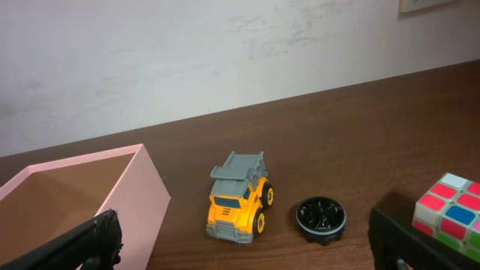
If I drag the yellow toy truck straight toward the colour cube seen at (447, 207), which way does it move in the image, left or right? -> right
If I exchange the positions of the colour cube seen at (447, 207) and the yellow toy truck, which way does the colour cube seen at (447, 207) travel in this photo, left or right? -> left
